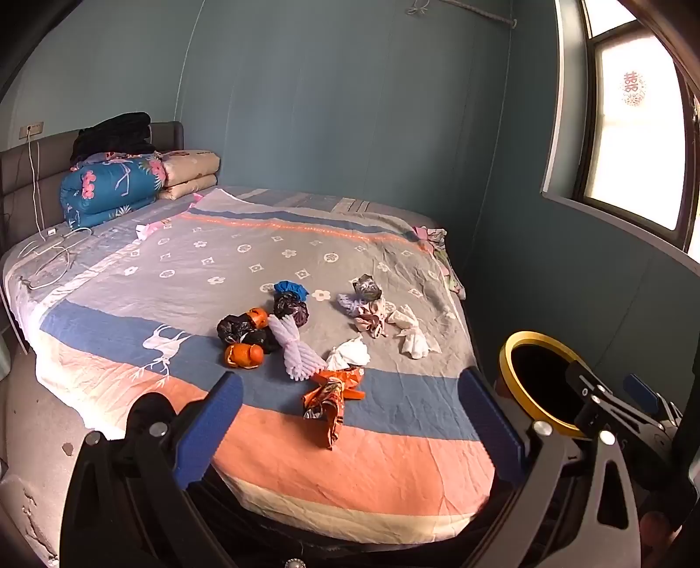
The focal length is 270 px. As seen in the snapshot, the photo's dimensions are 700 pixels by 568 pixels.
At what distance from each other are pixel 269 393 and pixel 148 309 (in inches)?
14.40

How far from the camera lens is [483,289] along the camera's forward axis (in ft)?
4.709

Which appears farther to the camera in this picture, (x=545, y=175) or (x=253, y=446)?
(x=545, y=175)

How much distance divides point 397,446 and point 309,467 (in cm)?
12.3

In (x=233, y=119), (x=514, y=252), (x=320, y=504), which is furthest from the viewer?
(x=233, y=119)

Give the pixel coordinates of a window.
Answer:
(630, 143)

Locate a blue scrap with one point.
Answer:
[289, 288]

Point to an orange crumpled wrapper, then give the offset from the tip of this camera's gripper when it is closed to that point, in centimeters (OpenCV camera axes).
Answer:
(333, 395), offset (-2.1, 9.4, 20.2)

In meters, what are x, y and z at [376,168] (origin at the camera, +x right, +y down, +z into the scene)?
(0.187, -0.907, 1.736)

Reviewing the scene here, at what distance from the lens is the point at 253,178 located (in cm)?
193.0

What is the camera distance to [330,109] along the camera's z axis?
1.571m

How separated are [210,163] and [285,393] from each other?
2.064m

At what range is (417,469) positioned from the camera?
28.9 cm

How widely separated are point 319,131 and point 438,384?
6.127 ft

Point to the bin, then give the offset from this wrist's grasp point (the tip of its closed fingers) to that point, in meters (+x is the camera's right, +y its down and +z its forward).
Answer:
(511, 363), offset (0.283, 0.082, 0.267)

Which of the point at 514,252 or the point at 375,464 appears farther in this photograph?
the point at 514,252

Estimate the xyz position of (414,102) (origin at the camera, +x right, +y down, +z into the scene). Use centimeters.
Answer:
(44.4, -133.0, 143.8)

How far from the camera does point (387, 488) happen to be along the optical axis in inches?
10.36

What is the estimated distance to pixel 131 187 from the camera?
1017 mm

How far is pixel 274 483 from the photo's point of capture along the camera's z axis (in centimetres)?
25.0

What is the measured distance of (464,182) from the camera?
5.383 feet

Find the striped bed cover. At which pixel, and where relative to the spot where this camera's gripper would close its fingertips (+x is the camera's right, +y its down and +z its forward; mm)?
(131, 288), offset (-582, -58, 410)
